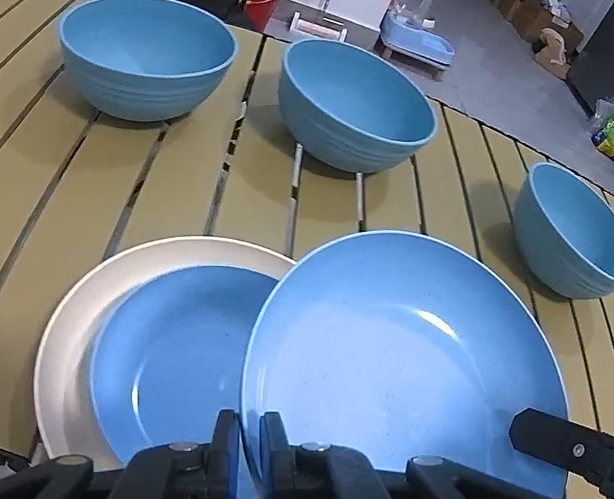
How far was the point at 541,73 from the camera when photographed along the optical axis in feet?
8.901

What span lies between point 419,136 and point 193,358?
287 millimetres

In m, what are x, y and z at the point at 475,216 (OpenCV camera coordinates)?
(0.166, -0.034, 0.491)

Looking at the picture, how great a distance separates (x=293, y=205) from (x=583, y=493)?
1.075 ft

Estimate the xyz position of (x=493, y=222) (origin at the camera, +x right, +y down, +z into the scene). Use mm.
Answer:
(187, -29, 497)

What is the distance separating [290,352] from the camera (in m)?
0.183

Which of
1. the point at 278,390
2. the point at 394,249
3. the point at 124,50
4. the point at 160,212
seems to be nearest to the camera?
the point at 278,390

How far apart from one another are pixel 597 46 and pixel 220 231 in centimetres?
307.8

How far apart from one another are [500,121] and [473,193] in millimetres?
1598

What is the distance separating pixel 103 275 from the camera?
0.272 meters

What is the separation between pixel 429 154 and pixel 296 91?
0.656ft

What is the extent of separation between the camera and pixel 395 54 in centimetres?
190.0

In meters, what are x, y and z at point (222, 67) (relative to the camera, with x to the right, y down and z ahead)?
(-0.061, -0.138, 0.370)

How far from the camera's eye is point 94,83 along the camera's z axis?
34.2cm

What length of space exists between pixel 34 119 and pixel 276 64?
10.70 inches

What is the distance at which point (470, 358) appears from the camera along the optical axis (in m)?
0.211

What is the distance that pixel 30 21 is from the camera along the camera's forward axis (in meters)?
0.466

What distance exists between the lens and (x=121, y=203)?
34.4 cm

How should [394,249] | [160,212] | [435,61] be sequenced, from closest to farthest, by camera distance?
[394,249]
[160,212]
[435,61]

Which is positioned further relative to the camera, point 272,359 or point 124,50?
point 124,50

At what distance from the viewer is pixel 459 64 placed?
217.8 cm

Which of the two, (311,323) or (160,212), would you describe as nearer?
(311,323)

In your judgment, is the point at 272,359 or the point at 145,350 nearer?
the point at 272,359
